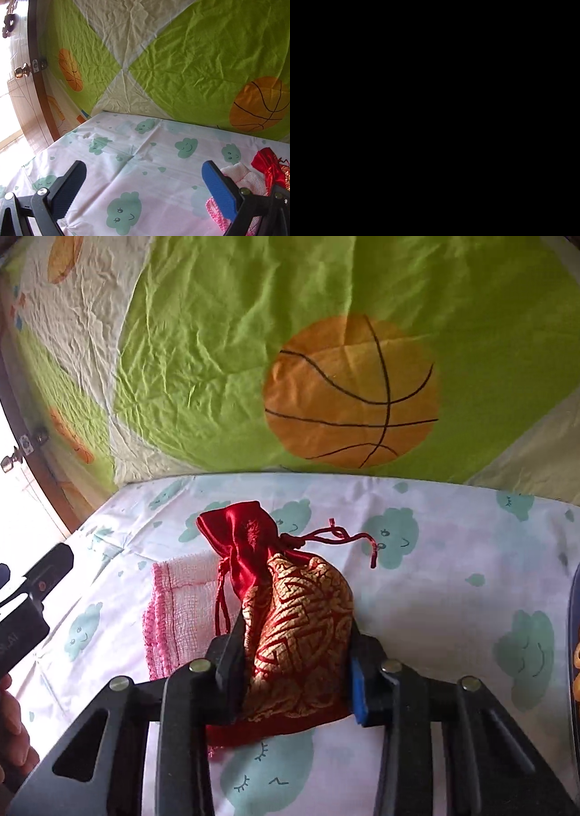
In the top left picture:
Quick one: point [160, 24] or the pink cloth at [250, 180], which is farther out from the camera?
Point [160, 24].
Who's closer to the camera, point [96, 164] or point [205, 132]?
Point [96, 164].
Is point [176, 152] more in the foreground than point [63, 90]? Reply YES or NO.
YES.
How far does point [38, 89] sit from the pink cloth at [250, 180] in centimetres?
71.0 centimetres.
Is it more than 30 centimetres from the camera to point [73, 91]? Reply YES or NO.
YES.
What's the camera's distance to point [38, 89] in centimetres?
45.4 centimetres.
